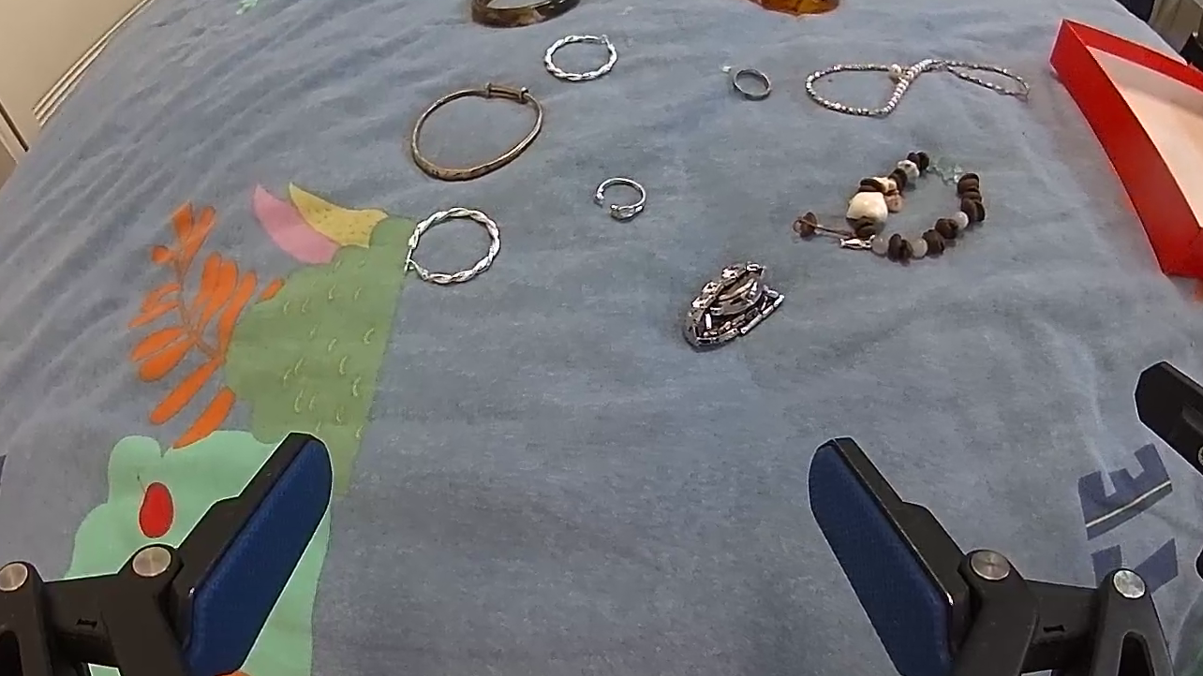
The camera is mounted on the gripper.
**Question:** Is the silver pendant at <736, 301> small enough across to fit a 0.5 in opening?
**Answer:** no

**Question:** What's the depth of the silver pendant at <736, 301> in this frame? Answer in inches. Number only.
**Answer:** 8.2

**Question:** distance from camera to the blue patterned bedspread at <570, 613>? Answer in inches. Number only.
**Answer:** 5.8

